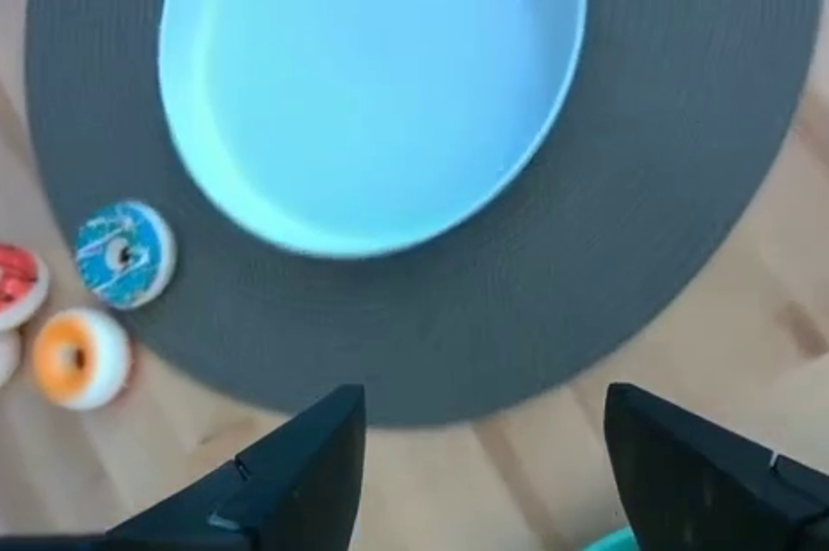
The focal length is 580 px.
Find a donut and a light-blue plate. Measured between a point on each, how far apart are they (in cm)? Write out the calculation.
Donut: at (123, 240), depth ≈ 26.7 cm
Light-blue plate: at (362, 112), depth ≈ 25.2 cm
Gap across the image ≈ 12.5 cm
Depth gap = 26.7 − 25.2 = 1.5 cm
Distance = √(gap across the image² + depth gap²) = √(12.5² + 1.5²) = 12.6 cm
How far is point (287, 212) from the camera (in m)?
0.258
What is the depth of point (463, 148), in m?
0.239
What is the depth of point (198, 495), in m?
0.065
